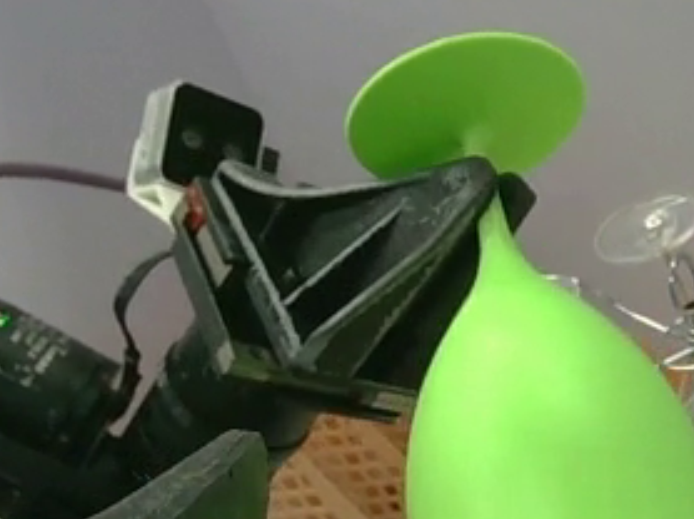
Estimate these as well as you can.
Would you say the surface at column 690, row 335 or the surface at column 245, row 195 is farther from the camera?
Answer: the surface at column 690, row 335
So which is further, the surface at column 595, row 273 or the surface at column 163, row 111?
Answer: the surface at column 595, row 273
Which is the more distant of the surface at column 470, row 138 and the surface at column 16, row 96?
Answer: the surface at column 16, row 96
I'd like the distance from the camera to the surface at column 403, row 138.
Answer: 0.301 metres
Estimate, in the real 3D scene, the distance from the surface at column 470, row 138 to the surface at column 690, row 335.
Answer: 0.235 metres
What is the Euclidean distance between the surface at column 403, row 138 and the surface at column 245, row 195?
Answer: 0.075 metres
